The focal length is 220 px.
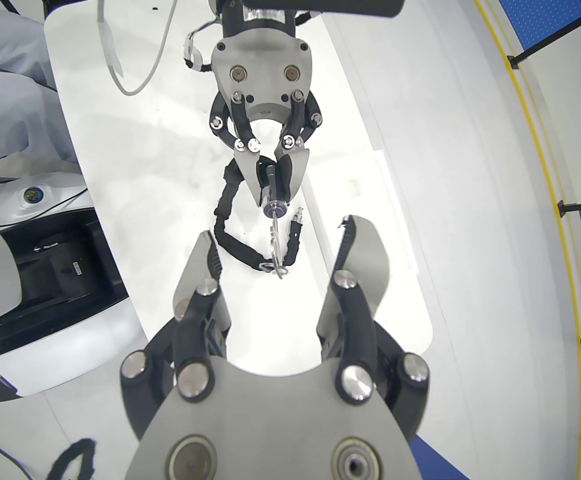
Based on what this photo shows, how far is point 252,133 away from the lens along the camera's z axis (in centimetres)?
17.4

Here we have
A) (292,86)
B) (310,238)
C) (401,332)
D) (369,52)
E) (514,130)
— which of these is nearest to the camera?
(292,86)

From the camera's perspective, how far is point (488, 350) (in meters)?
1.437

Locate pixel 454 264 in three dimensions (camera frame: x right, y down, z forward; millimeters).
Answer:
(1136, 217, 1394)

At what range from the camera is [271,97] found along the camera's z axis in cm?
16.9

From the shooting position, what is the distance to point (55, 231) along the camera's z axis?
1.951 feet

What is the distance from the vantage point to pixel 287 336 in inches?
17.96

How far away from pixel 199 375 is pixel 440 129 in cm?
191.7

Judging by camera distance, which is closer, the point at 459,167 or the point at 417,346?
the point at 417,346

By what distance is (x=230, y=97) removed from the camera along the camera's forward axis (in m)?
0.162

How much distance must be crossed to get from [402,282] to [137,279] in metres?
0.562

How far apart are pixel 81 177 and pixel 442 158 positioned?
6.195ft

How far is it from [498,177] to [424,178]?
81.6 cm

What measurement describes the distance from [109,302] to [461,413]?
2.131 m

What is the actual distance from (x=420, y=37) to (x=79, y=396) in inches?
111.53

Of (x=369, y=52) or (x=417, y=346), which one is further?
(x=369, y=52)

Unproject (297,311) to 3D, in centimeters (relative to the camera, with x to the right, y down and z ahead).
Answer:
(2.7, 16.9, 46.5)

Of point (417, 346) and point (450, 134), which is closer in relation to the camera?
point (417, 346)

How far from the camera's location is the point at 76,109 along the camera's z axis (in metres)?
0.363

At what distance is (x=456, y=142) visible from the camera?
147.2 cm

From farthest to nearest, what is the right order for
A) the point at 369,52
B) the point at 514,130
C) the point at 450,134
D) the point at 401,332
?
the point at 514,130 > the point at 450,134 > the point at 369,52 > the point at 401,332

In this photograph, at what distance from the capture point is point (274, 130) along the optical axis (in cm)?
46.7

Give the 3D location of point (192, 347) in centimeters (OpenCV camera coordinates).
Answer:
(-3.0, 3.7, 6.8)
